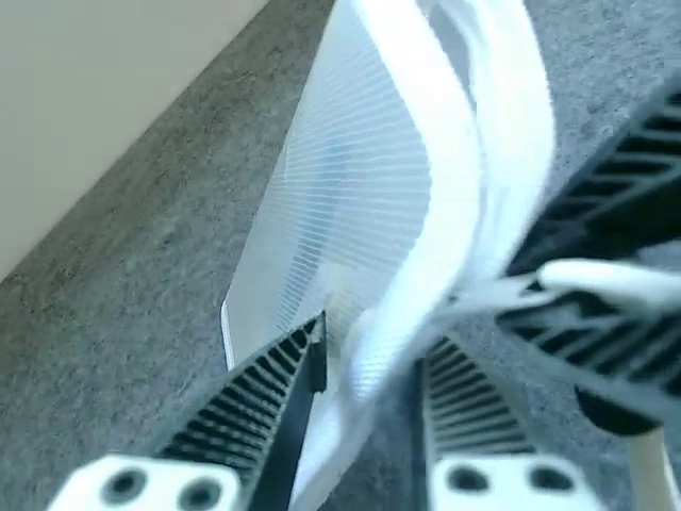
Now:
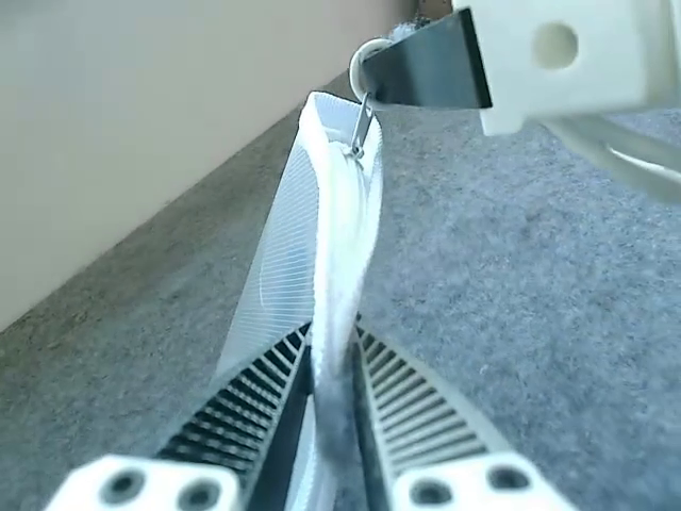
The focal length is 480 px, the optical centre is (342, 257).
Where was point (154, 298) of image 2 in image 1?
[145, 245]
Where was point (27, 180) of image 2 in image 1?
out of view
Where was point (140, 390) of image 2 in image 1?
[144, 354]
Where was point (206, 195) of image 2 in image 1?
[188, 113]
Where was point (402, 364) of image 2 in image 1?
on the gripper
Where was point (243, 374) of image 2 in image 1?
on the gripper
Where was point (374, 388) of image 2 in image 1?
on the gripper
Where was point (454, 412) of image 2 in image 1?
on the gripper
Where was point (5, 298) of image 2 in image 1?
out of view
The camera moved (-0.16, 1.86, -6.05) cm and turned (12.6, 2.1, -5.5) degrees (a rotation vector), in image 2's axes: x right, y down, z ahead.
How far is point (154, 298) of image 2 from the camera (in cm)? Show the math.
Same point in image 1: (145, 245)
Lens distortion: small
Corrected for the turn = (145, 245) rotated by (-12.6, -2.1, 5.5) degrees = (118, 332)
Parallax in x = 118 - 154 = -36 px
Pixels from centre = 118 - 342 = -224 px
Depth = (focal length · move right - pixels from centre · move ahead) / parallax = (480 · (-0.16) - (-224) · (-6.05)) / (-36) = (-76.8 - 1355.2) / (-36) = -1432 / (-36) = 39.8 cm
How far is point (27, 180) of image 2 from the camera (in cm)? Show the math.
Same point in image 1: out of view, so can't triangulate
Depth ≈ 42.6 cm
